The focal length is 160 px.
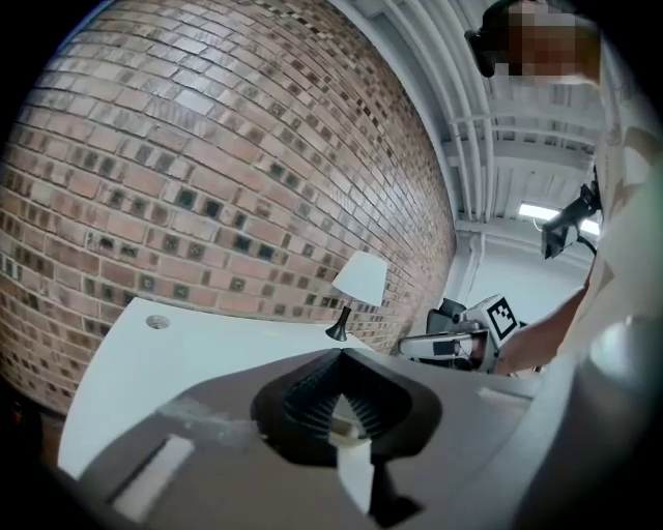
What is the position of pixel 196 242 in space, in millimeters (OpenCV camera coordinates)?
(-362, -66, 326)

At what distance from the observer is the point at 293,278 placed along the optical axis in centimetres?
55.2

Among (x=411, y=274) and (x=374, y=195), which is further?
(x=411, y=274)

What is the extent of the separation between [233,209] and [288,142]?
273 mm

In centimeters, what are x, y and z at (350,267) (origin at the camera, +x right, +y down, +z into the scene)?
(5.8, -0.1, 58.0)

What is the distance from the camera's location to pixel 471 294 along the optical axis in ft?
6.69

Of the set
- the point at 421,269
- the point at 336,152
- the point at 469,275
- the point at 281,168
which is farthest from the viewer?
the point at 469,275

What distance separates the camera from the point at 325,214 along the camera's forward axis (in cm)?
56.9

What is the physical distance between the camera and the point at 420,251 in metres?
1.26

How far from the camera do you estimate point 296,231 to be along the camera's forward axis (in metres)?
0.51

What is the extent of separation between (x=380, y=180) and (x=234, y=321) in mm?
869

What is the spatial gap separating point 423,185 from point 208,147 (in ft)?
4.29

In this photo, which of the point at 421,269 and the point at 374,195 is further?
the point at 421,269

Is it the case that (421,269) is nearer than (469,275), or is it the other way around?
(421,269)

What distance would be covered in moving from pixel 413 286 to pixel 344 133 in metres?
1.30

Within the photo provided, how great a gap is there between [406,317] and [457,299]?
1.50m

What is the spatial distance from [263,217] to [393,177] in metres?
0.73

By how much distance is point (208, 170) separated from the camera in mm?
297

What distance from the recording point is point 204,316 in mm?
355

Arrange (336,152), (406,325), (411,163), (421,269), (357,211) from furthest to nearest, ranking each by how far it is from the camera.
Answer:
(406,325) > (421,269) > (411,163) > (357,211) > (336,152)

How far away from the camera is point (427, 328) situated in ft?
4.46

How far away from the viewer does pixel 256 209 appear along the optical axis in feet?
1.34

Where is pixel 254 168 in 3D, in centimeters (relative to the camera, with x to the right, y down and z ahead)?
(-23.0, -28.5, 37.0)
